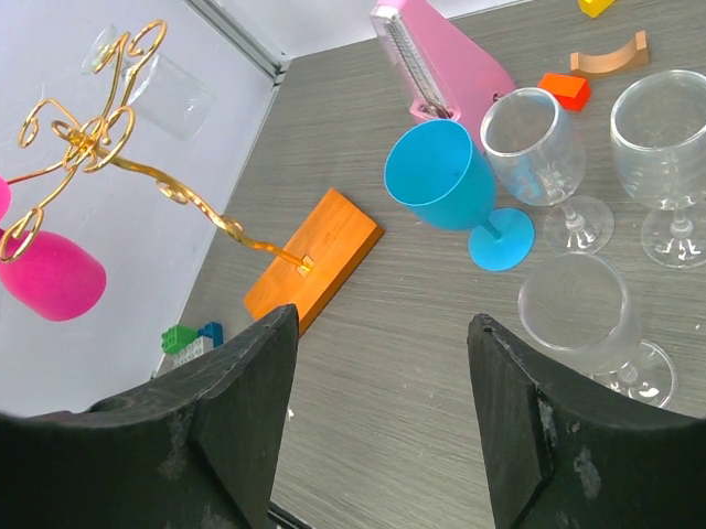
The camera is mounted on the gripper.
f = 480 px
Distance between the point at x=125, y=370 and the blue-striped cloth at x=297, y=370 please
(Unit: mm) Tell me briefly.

The camera can't see the blue-striped cloth from here.

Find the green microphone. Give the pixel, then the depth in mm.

No green microphone in view, so I can't say.

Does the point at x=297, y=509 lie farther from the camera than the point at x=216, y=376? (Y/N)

Y.

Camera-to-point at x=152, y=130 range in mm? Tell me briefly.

I'd say 851 mm.

